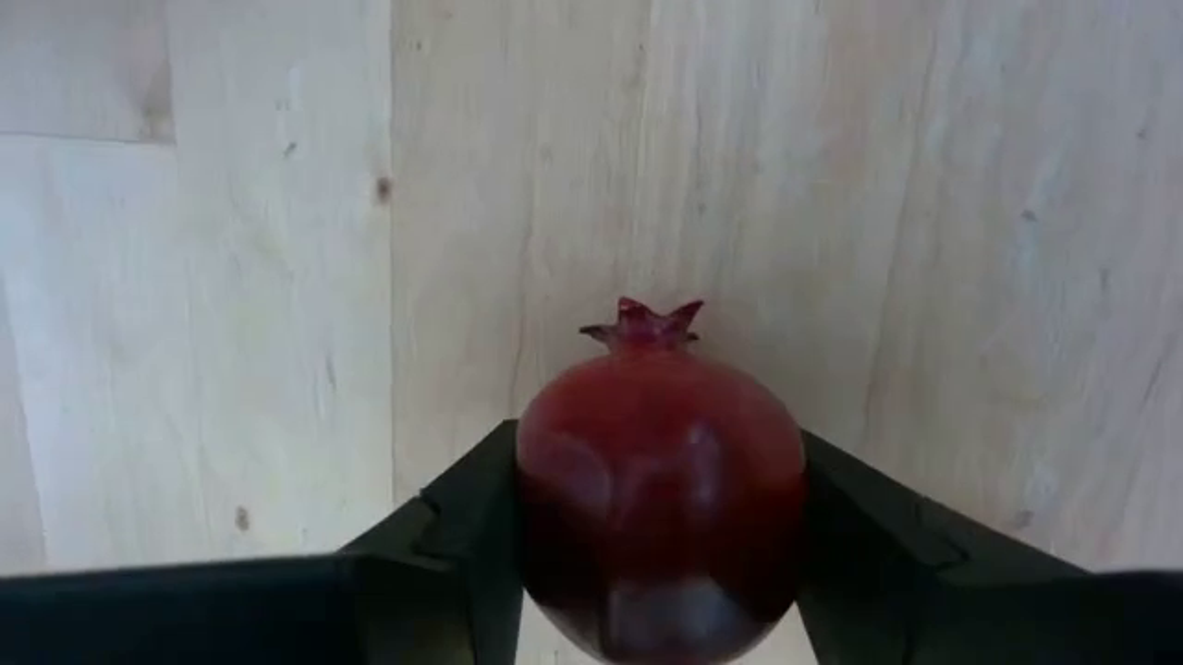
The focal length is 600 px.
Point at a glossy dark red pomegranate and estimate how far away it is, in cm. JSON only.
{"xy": [660, 484], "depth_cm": 7.4}
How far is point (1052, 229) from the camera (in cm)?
9.8
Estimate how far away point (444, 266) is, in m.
0.115
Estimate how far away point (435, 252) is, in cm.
11.4
